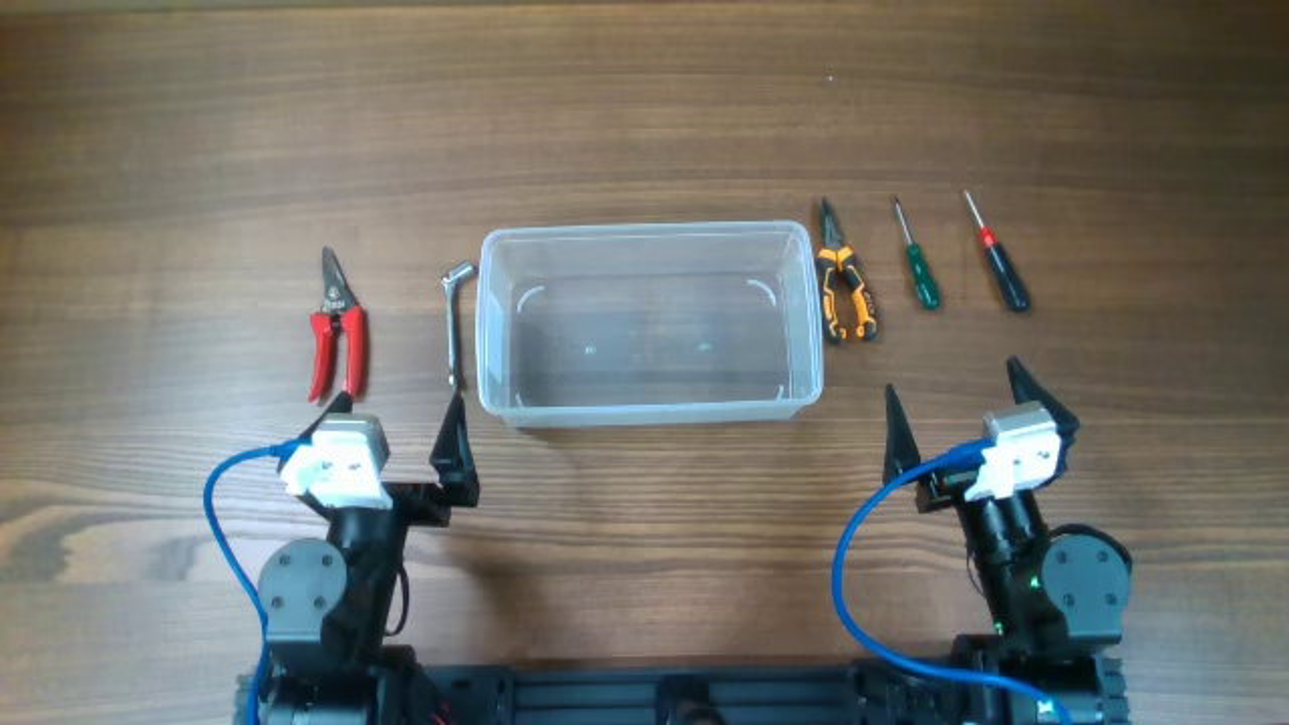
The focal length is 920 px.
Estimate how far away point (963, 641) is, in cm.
72.1
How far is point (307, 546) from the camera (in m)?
0.593
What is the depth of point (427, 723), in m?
0.733
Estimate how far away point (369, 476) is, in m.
0.700
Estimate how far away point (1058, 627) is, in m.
0.588
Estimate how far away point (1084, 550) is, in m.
0.591
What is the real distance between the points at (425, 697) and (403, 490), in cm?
17.9
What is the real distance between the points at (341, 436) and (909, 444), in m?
0.454
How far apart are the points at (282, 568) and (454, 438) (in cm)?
16.2
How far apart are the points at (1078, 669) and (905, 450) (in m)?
0.190
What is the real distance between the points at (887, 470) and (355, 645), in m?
0.421
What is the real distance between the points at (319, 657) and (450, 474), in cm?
16.3
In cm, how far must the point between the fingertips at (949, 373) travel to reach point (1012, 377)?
5.0
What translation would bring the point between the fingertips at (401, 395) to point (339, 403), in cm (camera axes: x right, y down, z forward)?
-5.0, 0.6, -0.5
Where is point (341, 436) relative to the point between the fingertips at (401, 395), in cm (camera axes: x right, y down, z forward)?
-5.0, 3.3, 0.2
